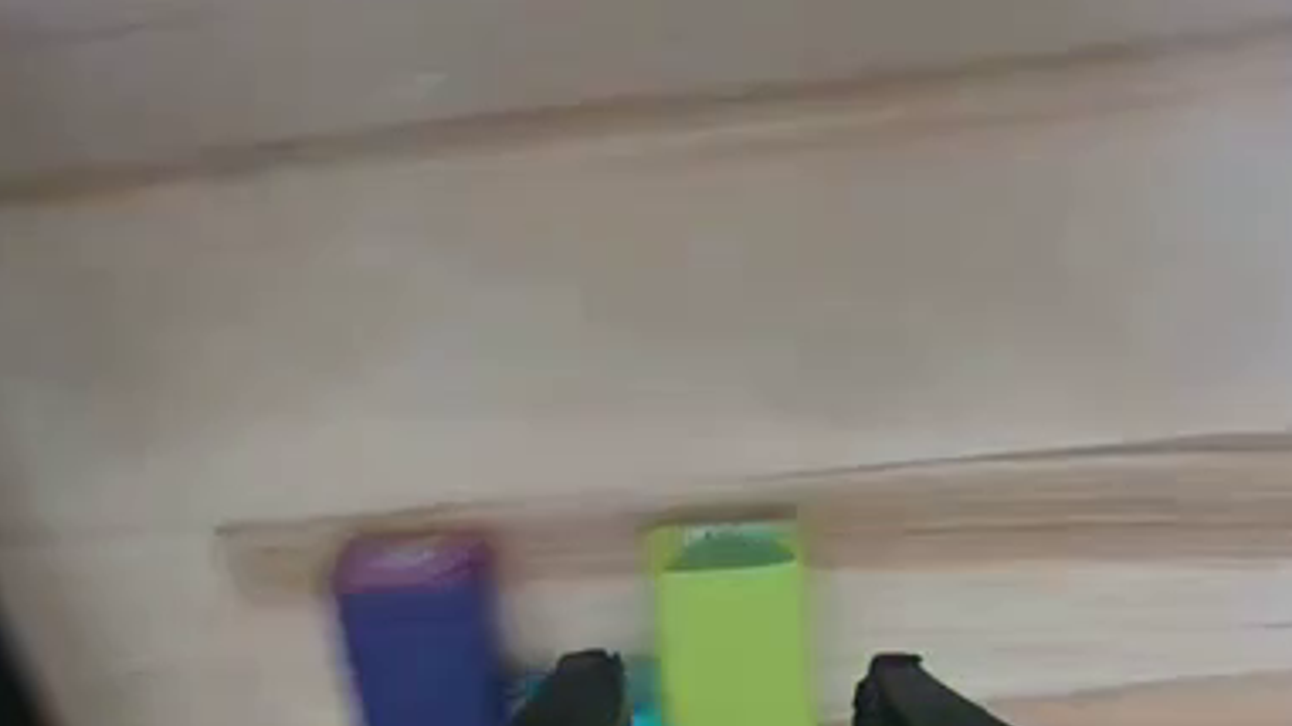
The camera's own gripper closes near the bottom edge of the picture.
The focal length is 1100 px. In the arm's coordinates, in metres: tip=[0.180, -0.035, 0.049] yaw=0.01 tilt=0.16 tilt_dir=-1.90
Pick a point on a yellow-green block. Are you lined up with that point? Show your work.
Yellow-green block: pixel (727, 568)
Spot straight below the gripper: (734, 433)
Gap right in the image ≈ 0.000 m
Gap up in the image ≈ -0.020 m
Image right, in the arm's axes = (cos(yaw), sin(yaw)) = (cos(0.01), sin(0.01)) = (1.000, 0.010)
Image up, in the arm's axes = (-sin(yaw), cos(yaw)) = (-0.010, 1.000)
Move = gap right × image right + gap up × image up = 0.000 × (1.000, 0.010) + (-0.020) × (-0.010, 1.000) = (0.000, -0.020) m
Target = tip + move = (0.180, -0.035) + (0.000, -0.020) = (0.180, -0.055) m
Length of the move = √(0.000² + (-0.020)²) = 0.02000 m
Lined up (within 0.02 m)? 0.02000 ≥ 0.02, so no
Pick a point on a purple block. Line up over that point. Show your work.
Purple block: pixel (412, 581)
Spot straight below the gripper: (734, 433)
Gap right in the image ≈ -0.048 m
Gap up in the image ≈ -0.021 m
Image right, in the arm's axes = (cos(yaw), sin(yaw)) = (cos(0.01), sin(0.01)) = (1.000, 0.010)
Image up, in the arm's axes = (-sin(yaw), cos(yaw)) = (-0.010, 1.000)
Move = gap right × image right + gap up × image up = -0.048 × (1.000, 0.010) + (-0.021) × (-0.010, 1.000) = (-0.048, -0.021) m
Target = tip + move = (0.180, -0.035) + (-0.048, -0.021) = (0.132, -0.056) m
Length of the move = √((-0.048)² + (-0.021)²) = 0.052 m
Lined up to begin with (within 0.02 m)? 0.052 ≥ 0.02, so no
